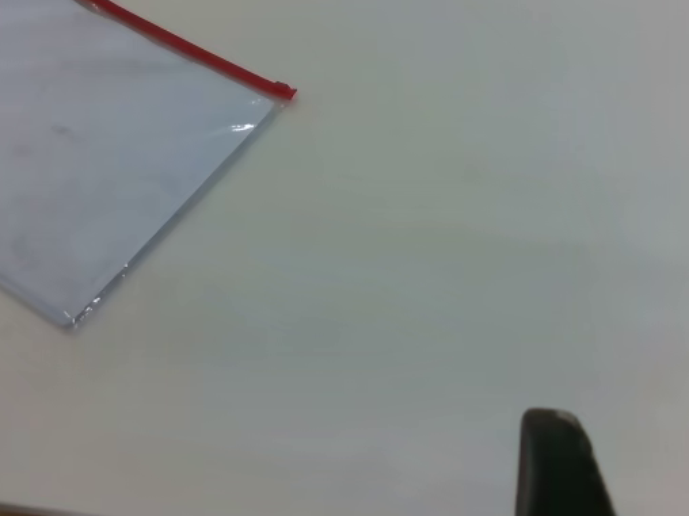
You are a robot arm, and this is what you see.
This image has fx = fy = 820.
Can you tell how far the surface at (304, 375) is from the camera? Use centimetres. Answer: 50.2 cm.
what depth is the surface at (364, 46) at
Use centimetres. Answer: 64.0 cm.
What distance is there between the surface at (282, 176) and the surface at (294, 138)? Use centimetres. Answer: 3.5 cm.
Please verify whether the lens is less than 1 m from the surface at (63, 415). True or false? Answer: True.
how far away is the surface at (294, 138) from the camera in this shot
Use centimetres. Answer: 59.6 cm.
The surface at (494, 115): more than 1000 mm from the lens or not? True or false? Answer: False.
